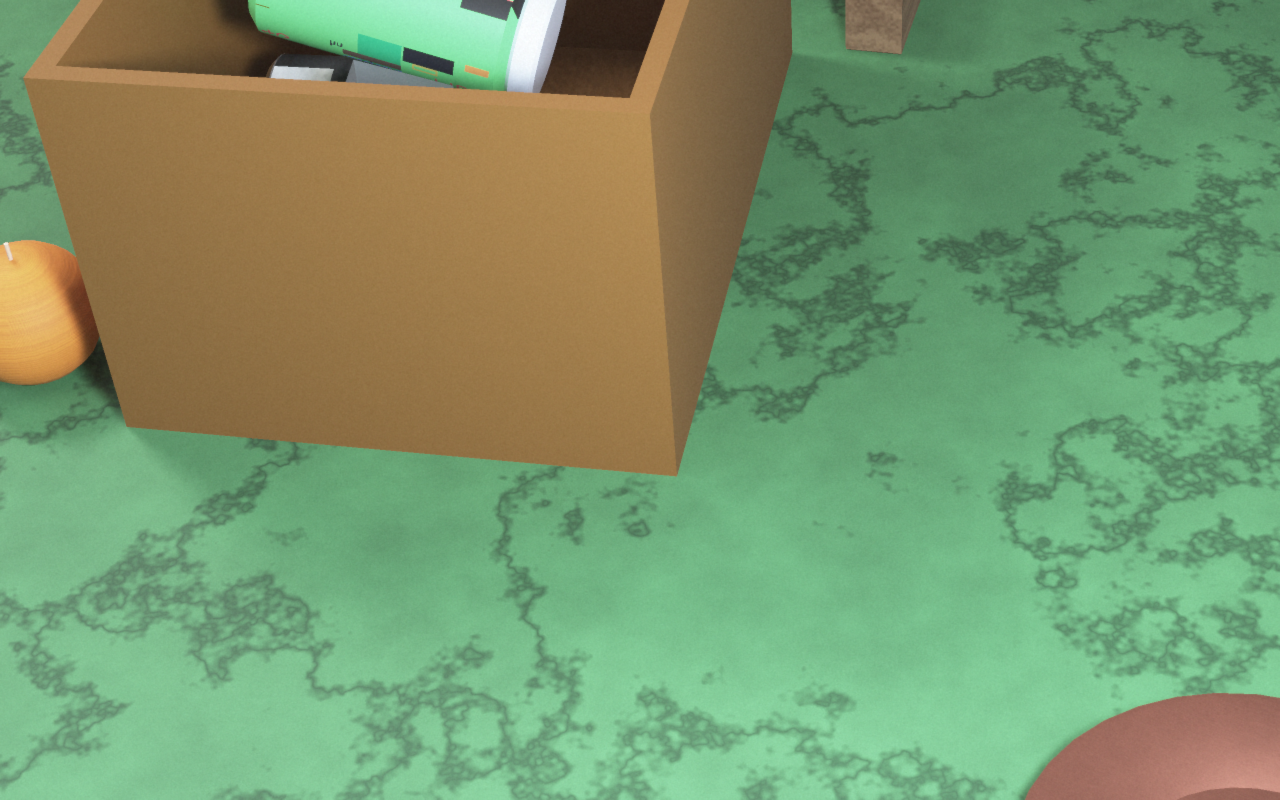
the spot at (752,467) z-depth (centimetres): 111.0
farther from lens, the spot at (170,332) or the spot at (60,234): spot at (60,234)
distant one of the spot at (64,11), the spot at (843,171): spot at (64,11)
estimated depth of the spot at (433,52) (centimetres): 111.5
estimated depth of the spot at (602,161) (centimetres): 98.7
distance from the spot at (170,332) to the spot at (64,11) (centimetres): 47.9
